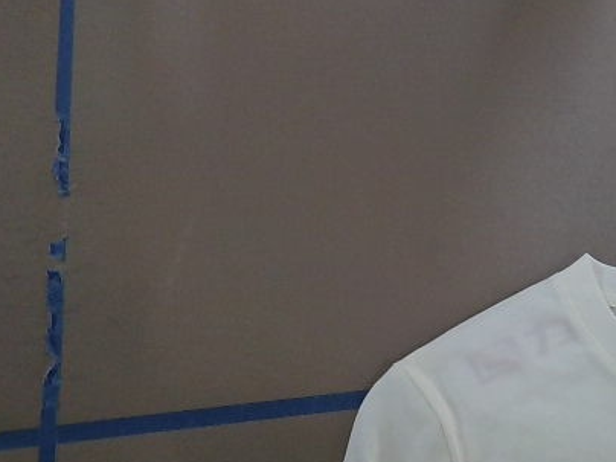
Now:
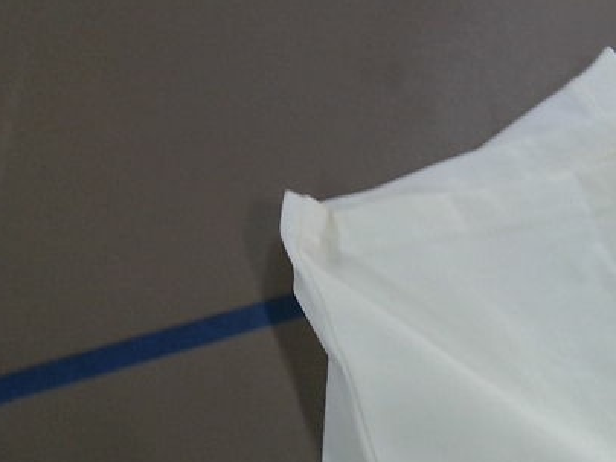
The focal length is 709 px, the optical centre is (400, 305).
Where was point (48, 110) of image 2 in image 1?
[206, 215]
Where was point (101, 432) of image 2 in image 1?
[202, 429]
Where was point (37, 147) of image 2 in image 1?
[195, 239]
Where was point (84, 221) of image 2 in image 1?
[215, 294]
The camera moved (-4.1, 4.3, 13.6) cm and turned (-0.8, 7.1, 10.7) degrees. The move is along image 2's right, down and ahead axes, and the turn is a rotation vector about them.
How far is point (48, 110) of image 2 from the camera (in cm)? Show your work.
Same point in image 1: (206, 215)
Lens distortion: small
Corrected for the turn = (206, 215) rotated by (0.8, -7.1, -10.7) degrees = (93, 249)
Shift in y = 249 − 110 = 139 px
Pixels from centre = 249 − 305 = -56 px
Depth = (focal length × move down − pixels from centre × move ahead) / shift = (709 × 4.3 − (-56) × 13.6) / 139 = (3048.7 − (-761.6)) / 139 = 3810.3 / 139 = 27.4 cm
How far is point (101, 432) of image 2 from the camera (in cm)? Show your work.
Same point in image 1: (202, 429)
Lens distortion: small
Corrected for the turn = (202, 429) rotated by (0.8, -7.1, -10.7) degrees = (132, 468)
Shift in y = 468 − 432 = 36 px
Pixels from centre = 468 − 305 = 163 px
Depth = (focal length × move down − pixels from centre × move ahead) / shift = (709 × 4.3 − 163 × 13.6) / 36 = (3048.7 − 2216.8) / 36 = 831.9 / 36 = 23.1 cm
